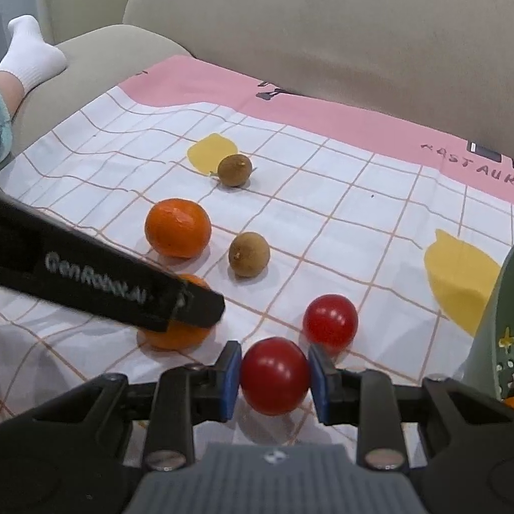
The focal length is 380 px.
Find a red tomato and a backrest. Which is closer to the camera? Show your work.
Red tomato: at (274, 369), depth ≈ 13.0 cm
Backrest: at (488, 50), depth ≈ 34.2 cm
Compare the depths: 13.0 < 34.2
Closer to the camera: red tomato
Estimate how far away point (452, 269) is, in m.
0.238
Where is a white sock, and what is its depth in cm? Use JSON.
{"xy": [30, 59], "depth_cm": 38.1}
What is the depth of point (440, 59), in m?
0.375
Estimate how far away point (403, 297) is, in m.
0.222
